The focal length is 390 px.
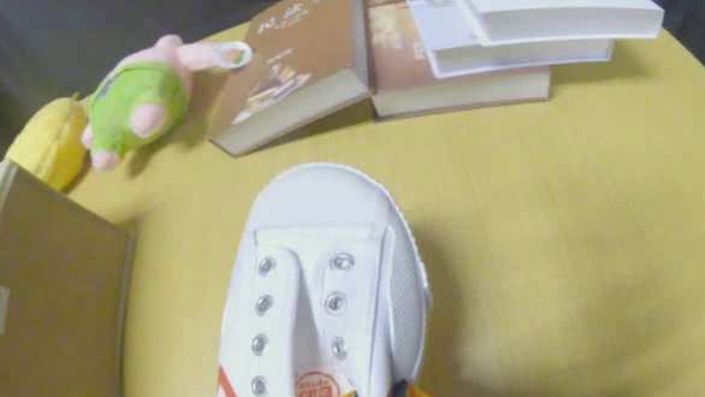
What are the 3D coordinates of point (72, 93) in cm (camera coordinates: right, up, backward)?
(-71.6, 33.6, -79.1)

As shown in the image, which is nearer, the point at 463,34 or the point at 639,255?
the point at 639,255

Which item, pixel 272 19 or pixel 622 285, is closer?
pixel 622 285

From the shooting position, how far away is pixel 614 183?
0.865ft

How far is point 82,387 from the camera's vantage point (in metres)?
0.25

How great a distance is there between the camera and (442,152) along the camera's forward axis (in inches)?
12.77

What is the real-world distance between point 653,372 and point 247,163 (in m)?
0.41

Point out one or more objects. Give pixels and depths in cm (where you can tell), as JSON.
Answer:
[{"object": "tan storage box", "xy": [27, 327]}, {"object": "white canvas shoe", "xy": [325, 279]}, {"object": "wooden table", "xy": [628, 256], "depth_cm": 23.4}]

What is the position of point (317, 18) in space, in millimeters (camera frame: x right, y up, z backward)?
(-42, 230, -395)

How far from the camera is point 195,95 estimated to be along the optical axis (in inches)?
19.11

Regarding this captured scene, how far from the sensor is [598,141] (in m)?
0.28

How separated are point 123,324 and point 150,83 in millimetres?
295

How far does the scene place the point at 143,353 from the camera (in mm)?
318

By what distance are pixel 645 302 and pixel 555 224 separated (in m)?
0.10

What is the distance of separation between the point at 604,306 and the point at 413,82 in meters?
0.26

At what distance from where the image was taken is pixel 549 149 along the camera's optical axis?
29.6 centimetres

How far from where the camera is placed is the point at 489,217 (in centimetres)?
28.4

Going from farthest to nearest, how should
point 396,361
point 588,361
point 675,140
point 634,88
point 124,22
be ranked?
1. point 124,22
2. point 634,88
3. point 675,140
4. point 588,361
5. point 396,361
